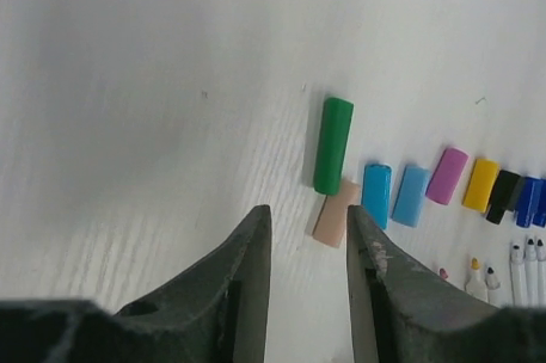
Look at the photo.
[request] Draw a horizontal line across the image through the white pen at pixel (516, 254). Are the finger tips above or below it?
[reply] above
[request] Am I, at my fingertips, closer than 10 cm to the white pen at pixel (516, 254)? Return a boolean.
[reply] false
